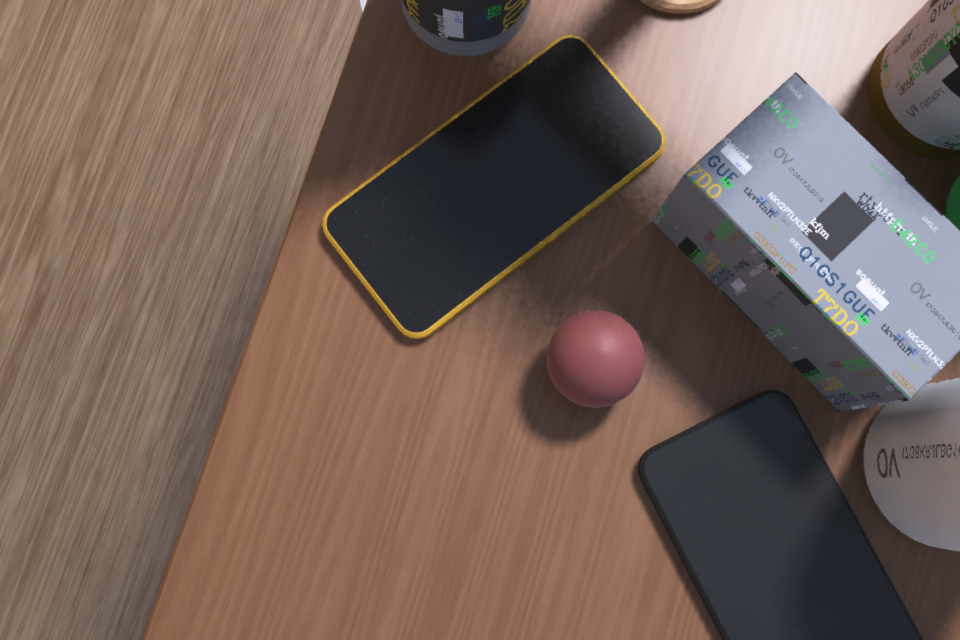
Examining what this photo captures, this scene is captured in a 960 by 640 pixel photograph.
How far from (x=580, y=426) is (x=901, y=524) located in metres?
0.14

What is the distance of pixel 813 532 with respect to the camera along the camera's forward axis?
40.4 cm

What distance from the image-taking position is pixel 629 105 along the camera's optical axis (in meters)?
0.44

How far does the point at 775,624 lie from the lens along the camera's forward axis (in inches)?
15.66

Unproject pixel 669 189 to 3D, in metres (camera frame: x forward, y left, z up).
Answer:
(0.438, -0.091, 0.062)

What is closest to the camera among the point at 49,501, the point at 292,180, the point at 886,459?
the point at 886,459

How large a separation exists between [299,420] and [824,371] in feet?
0.77

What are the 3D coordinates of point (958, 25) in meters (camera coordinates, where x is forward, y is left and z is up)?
(0.364, -0.190, 0.117)

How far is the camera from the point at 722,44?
45.0 centimetres

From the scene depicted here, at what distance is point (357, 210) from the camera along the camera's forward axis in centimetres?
42.6

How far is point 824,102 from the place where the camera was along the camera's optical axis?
371mm

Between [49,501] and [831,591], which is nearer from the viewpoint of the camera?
[831,591]

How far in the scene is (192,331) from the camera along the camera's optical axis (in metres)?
1.06

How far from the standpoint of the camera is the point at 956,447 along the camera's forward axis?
0.33 m

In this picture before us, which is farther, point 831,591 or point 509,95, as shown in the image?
point 509,95

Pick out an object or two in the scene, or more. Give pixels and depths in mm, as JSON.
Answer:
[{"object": "ball", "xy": [595, 358], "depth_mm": 382}]

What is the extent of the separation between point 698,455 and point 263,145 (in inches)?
32.71

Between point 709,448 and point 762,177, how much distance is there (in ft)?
0.40
